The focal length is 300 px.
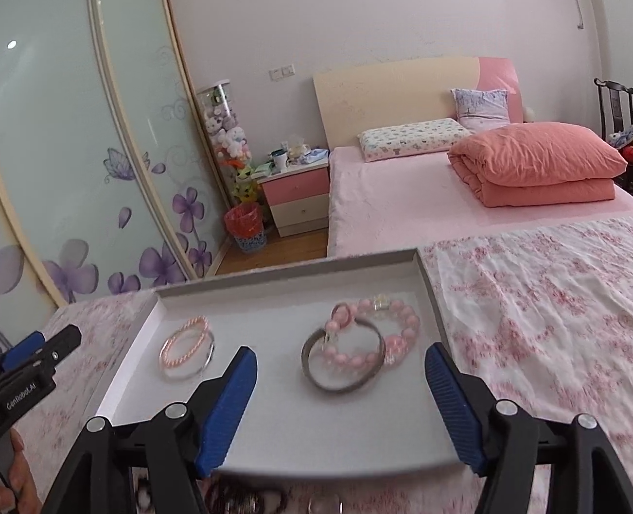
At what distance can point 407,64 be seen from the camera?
5.420 feet

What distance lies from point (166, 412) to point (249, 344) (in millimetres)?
211

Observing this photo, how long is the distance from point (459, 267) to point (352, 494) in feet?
0.790

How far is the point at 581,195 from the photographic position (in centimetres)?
78.0

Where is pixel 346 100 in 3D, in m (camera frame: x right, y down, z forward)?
(0.185, -1.056, 1.823)

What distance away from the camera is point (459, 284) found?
0.886 ft

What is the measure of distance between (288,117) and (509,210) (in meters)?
1.626

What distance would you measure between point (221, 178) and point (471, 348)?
2.339 metres

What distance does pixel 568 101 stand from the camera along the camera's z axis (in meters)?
1.587

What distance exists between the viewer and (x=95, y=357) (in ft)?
1.049

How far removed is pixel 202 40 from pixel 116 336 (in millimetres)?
2223

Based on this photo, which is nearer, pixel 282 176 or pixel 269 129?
pixel 282 176

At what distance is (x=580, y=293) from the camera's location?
20.6 cm

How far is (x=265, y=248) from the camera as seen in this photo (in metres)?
2.034

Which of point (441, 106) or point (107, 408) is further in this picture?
point (441, 106)

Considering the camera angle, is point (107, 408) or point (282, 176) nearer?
point (107, 408)

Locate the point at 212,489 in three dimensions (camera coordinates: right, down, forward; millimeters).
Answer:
(-79, 163, 156)

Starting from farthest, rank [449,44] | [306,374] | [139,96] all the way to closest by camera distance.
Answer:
[449,44] → [139,96] → [306,374]

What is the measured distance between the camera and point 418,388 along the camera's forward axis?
192mm

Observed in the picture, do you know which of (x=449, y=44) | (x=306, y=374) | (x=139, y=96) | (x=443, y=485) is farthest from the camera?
(x=449, y=44)

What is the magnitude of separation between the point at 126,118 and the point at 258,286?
1.474 m

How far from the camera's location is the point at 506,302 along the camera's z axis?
0.751ft

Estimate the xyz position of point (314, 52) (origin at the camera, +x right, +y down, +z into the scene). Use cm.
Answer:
(-4.3, -140.4, 171.5)
